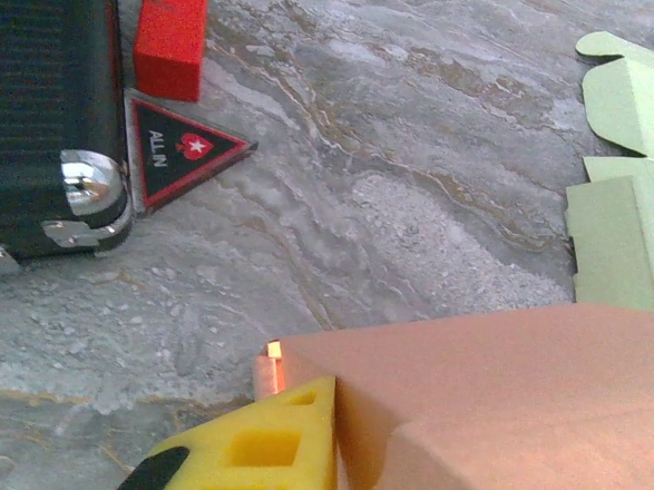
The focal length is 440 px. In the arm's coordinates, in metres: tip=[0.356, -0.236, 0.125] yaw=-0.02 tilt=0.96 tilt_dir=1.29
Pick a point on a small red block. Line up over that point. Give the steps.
Small red block: at (169, 43)
Spot straight below the gripper: (270, 429)
Offset right in the image ≈ -0.068 m
Offset up in the image ≈ 0.164 m
Image right, in the arm's axes = (cos(yaw), sin(yaw)) = (cos(-0.02), sin(-0.02)) = (1.000, -0.020)
Image up, in the arm's axes = (-sin(yaw), cos(yaw)) = (0.020, 1.000)
Move = offset right × image right + offset up × image up = -0.068 × (1.000, -0.020) + 0.164 × (0.020, 1.000) = (-0.065, 0.165) m
Target = tip + move = (0.356, -0.236) + (-0.065, 0.165) = (0.291, -0.071) m
Length of the move = √((-0.065)² + 0.165²) = 0.177 m
Lined up before the move (within 0.02 m)? 0.177 ≥ 0.02, so no
